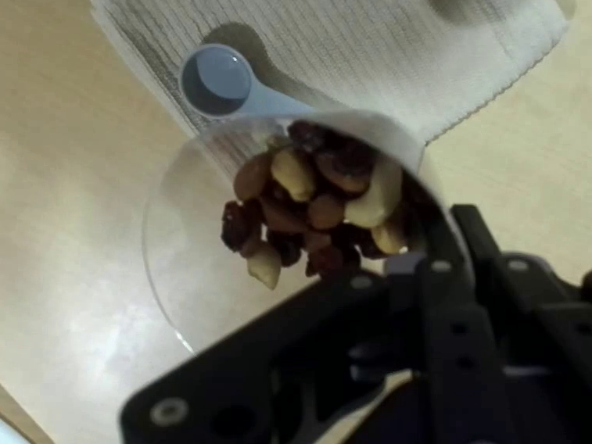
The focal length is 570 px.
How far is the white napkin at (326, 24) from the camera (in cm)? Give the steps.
Actual size ≈ 27.3 cm
Endpoints: (99, 24), (566, 24)
Size in the image = 566 - 99 = 467 px
Depth = focal length · actual size / size in the image = 570 · 27.3 / 467 = 33.3 cm
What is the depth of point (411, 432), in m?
0.083
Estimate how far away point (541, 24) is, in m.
0.340
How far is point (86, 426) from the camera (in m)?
0.410
